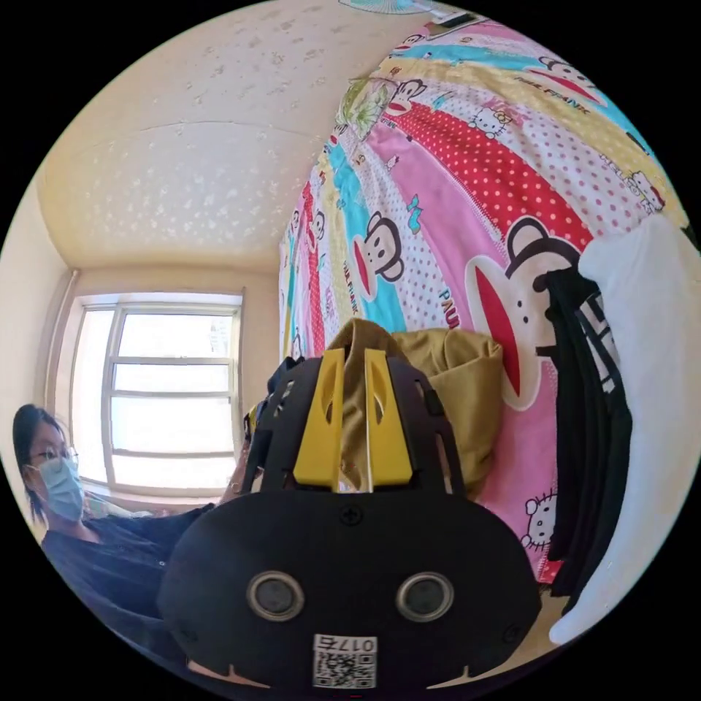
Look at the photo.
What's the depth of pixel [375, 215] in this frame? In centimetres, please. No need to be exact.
41 centimetres.
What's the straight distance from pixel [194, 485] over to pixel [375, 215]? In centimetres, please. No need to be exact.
217 centimetres.
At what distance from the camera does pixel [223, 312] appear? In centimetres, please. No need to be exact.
166 centimetres.
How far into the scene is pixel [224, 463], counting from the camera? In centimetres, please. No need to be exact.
141 centimetres.
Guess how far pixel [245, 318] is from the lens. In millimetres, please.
1539 millimetres.
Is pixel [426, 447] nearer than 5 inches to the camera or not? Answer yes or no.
Yes.
